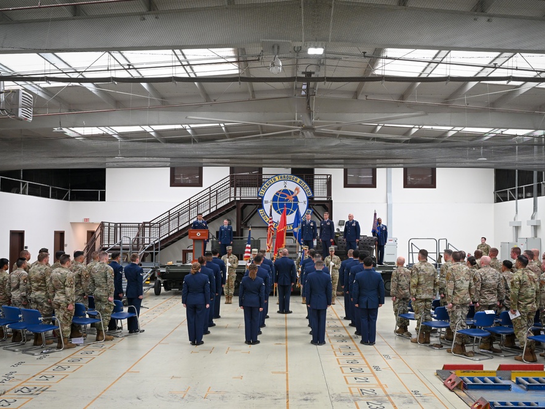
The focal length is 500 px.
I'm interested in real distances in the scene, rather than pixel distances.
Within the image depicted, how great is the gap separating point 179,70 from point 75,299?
6538 mm

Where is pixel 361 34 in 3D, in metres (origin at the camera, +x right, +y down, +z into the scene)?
(1.45, -2.78, 8.15)

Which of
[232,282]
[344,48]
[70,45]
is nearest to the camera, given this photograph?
[70,45]

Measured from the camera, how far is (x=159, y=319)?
12389mm

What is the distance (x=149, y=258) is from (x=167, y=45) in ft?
51.8

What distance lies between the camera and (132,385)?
22.4 ft

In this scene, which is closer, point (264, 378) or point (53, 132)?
point (264, 378)

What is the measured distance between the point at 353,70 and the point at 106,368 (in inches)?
383

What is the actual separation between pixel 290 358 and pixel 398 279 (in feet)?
9.68

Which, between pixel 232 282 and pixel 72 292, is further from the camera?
pixel 232 282

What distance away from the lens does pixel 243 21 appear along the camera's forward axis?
26.8 ft

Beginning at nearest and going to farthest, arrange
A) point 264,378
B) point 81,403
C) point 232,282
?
point 81,403, point 264,378, point 232,282

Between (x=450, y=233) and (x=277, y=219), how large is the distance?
10.1m

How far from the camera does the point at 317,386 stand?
6.76 metres

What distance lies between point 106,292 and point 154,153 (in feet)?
12.5

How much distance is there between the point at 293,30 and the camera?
811cm

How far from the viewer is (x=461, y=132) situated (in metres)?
17.2

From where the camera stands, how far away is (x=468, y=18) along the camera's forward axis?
26.7 ft

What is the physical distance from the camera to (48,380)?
703cm

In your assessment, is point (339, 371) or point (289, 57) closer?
point (339, 371)

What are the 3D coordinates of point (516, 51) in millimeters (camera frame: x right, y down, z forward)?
(4073, -2548, 8300)

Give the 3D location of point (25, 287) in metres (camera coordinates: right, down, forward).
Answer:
(-4.79, 1.62, 9.77)

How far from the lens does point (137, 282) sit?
10616 millimetres
